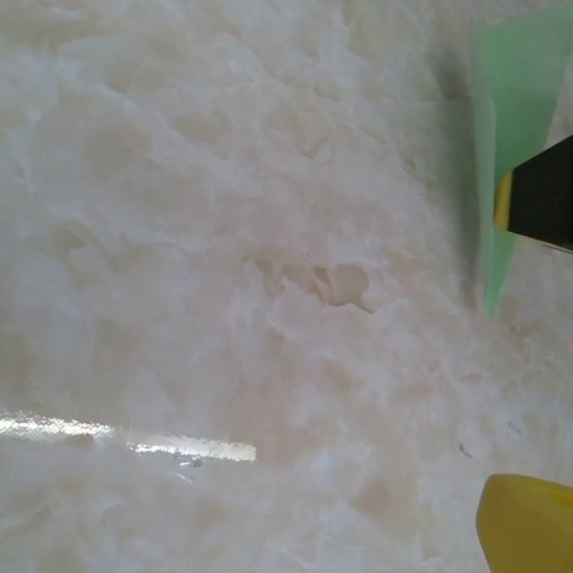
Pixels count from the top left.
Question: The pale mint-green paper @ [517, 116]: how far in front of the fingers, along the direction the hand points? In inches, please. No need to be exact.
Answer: Around 10 in

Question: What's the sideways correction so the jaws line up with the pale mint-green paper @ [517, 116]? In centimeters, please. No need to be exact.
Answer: Right by 17 cm

